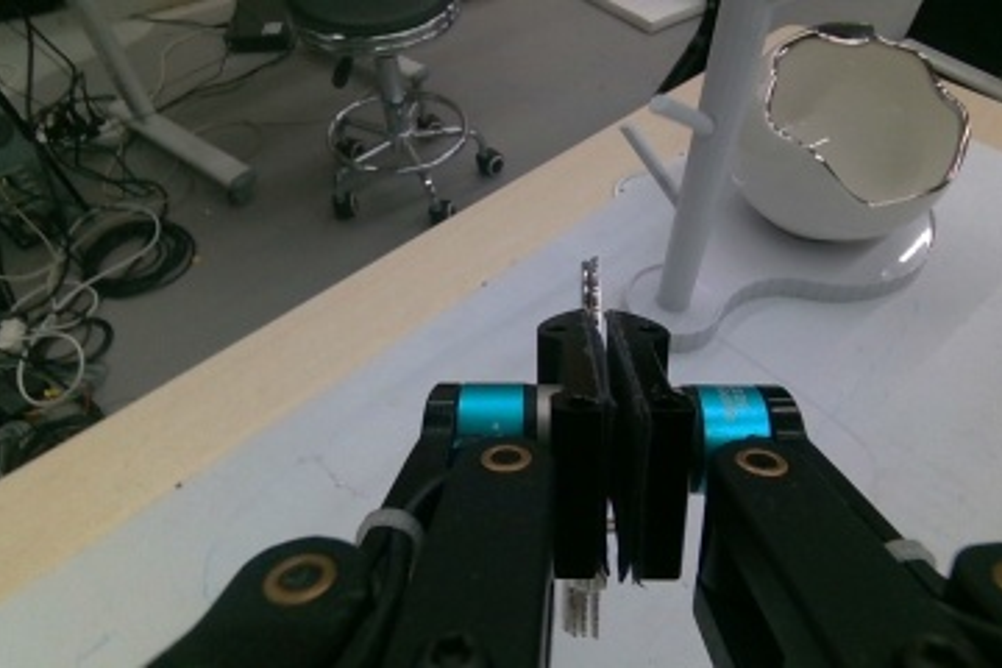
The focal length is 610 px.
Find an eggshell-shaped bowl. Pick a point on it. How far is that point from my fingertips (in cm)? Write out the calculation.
Where the fingertips would meet: at (591, 373), depth: about 11.4 cm
Eggshell-shaped bowl: at (853, 137), depth: about 40.5 cm
Forward = object depth - fingertip depth = 40.5 - 11.4 = 29.1 cm
Right of the fingertips: about 20.1 cm
Down from the fingertips: about -14.0 cm
Total distance = sqrt(forward^2 + right^2 + down^2) = sqrt(29.1^2 + 20.1^2 + (-14.0)^2) = 38.0 cm
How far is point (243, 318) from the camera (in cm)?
118.9
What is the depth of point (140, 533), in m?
0.284
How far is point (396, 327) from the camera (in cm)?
37.6
